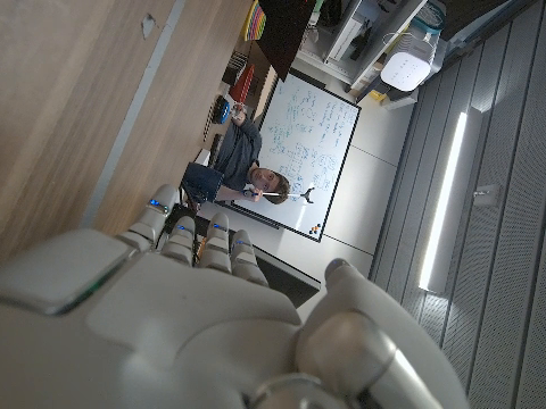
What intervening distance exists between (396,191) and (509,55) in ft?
3.88

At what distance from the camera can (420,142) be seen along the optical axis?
2.45 meters

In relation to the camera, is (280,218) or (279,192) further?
(280,218)

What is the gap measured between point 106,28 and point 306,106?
2.21 metres

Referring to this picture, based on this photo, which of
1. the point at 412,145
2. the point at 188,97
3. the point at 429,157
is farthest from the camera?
the point at 412,145

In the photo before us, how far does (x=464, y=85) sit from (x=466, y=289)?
62.71 inches

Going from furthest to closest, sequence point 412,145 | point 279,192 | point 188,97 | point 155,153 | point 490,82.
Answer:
point 412,145 → point 490,82 → point 279,192 → point 188,97 → point 155,153

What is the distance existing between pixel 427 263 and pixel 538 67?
1.30m

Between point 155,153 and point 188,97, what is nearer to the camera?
point 155,153

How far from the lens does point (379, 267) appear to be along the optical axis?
7.734 feet

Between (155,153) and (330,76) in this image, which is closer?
(155,153)

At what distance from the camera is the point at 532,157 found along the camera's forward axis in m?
1.46

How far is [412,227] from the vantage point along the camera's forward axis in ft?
7.05

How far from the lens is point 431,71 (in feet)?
7.01

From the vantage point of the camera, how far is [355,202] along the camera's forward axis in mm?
2504

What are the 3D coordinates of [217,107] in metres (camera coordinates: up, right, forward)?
(0.284, -0.177, 0.800)

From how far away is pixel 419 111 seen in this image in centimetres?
266.5

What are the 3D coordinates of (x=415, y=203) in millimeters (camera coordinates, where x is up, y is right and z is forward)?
(2, 1226, 2215)

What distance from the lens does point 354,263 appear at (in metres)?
2.43

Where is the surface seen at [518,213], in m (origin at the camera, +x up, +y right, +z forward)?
(-0.045, 1.339, 1.423)

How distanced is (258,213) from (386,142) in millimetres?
1557

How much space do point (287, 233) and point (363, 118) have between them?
4.432 feet

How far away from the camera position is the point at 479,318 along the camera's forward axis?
1406 millimetres
